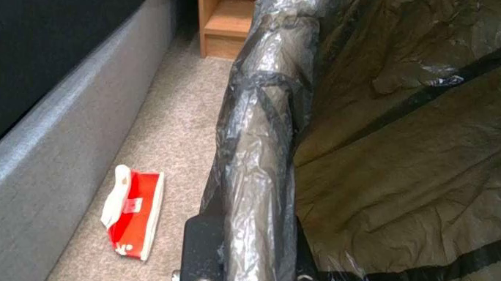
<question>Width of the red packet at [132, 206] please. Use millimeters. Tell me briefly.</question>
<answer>The physical width of the red packet at [132, 206] comes out to 97 mm.</answer>
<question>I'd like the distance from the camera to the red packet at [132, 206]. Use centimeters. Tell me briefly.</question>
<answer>In camera coordinates, the red packet at [132, 206] has a depth of 64.7 cm.</answer>
